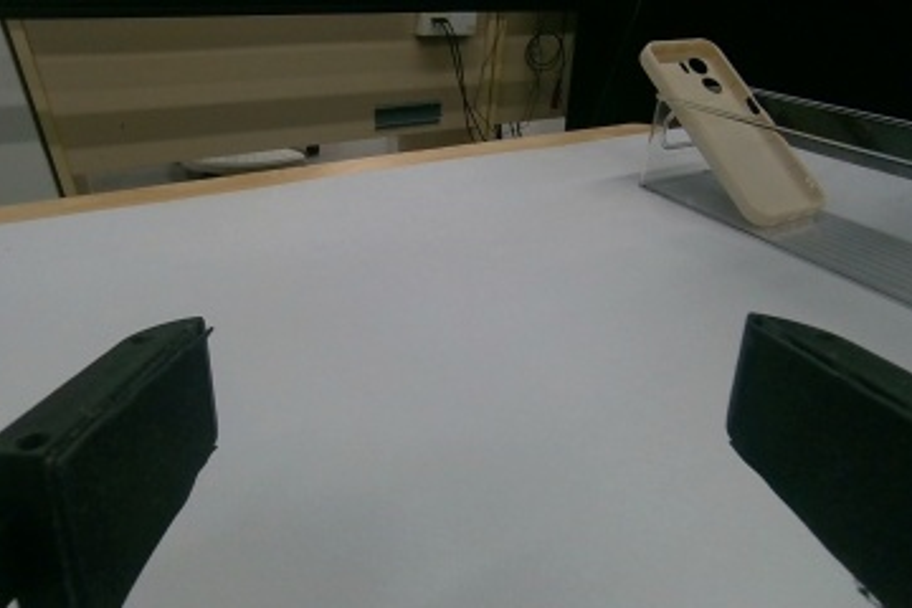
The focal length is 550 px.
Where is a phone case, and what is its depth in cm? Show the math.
Pixel: (768, 183)
Edges: (667, 41), (795, 220)
Span in the image = √((795 - 667)² + (220 - 41)²) = 220 px
Physical span ≈ 17.0 cm
Depth = focal length · physical span / span in the image = 550 · 17.0 / 220 = 42.5 cm
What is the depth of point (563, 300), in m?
0.297
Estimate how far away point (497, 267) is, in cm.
32.7
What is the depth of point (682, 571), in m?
0.165
